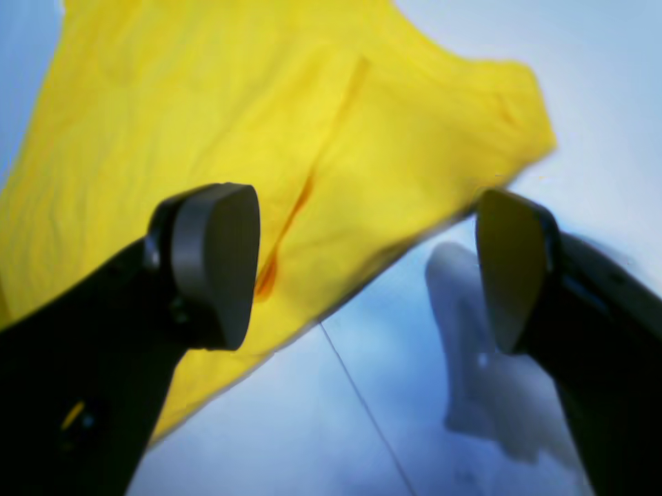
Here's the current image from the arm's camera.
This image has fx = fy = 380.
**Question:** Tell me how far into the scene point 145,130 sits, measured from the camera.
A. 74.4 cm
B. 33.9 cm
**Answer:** B

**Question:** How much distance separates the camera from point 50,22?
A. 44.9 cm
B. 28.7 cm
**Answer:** A

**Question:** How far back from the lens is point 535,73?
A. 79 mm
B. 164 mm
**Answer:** B

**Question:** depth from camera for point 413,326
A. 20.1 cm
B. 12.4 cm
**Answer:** A

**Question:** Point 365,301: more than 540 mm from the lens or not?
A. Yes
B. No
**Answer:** B

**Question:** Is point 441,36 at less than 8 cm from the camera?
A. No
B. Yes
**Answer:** A

